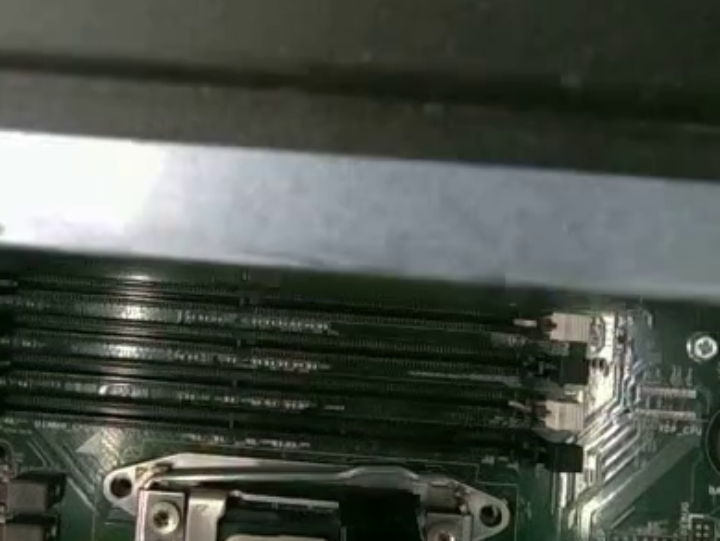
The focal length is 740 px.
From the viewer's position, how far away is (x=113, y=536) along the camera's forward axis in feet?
0.607

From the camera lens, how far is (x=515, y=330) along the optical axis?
0.186m

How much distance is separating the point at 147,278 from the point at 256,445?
0.050 metres

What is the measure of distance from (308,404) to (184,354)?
0.111 ft

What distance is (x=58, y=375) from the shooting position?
0.184 meters

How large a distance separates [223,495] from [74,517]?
0.039 m

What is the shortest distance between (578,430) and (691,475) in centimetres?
4.1

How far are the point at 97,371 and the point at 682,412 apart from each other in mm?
150

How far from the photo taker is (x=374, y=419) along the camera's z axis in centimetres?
18.8

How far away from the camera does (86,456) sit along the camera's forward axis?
18.6 centimetres

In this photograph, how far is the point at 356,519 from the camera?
0.464 feet

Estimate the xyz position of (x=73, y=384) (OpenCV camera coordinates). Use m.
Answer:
(-0.073, 0.029, 0.185)

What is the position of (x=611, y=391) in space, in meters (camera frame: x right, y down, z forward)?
(0.064, 0.031, 0.192)

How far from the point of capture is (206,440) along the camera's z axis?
186 millimetres

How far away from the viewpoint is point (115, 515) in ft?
0.608

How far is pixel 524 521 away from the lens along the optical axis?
0.190 metres

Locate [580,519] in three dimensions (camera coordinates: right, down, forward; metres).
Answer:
(0.056, 0.063, 0.191)

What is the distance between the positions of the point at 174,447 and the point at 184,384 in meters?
0.016
